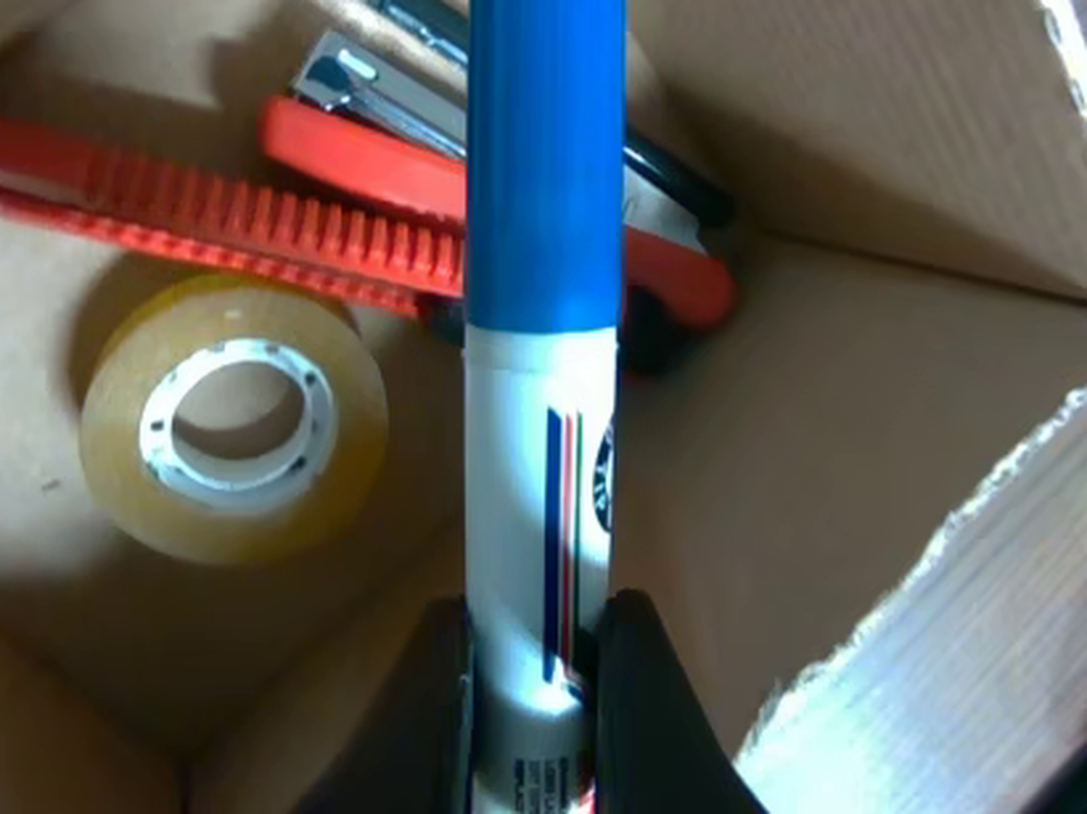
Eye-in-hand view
The camera is separated from the red box cutter by 15 cm.
Side to side, the width of the yellow tape roll is about 6 cm.
Between the yellow tape roll located at (x=212, y=508) and the red box cutter located at (x=371, y=249), the distance is 6 cm.
